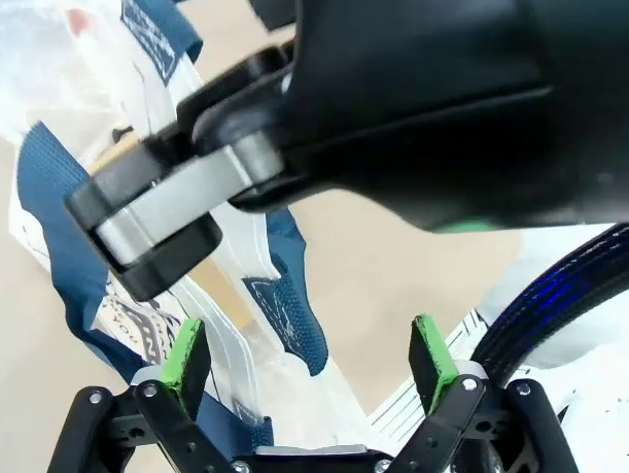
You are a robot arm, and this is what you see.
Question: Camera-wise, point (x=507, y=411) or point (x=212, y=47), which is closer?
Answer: point (x=507, y=411)

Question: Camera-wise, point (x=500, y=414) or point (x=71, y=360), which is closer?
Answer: point (x=500, y=414)

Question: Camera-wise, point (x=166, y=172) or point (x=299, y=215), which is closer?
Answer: point (x=166, y=172)

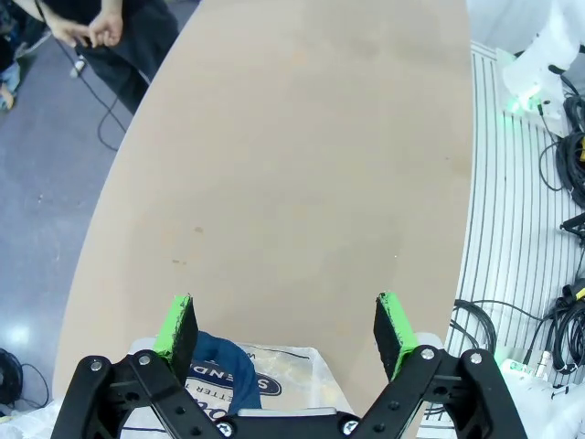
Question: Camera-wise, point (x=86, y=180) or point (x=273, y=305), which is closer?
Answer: point (x=273, y=305)

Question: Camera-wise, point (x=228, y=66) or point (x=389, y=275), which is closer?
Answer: point (x=389, y=275)

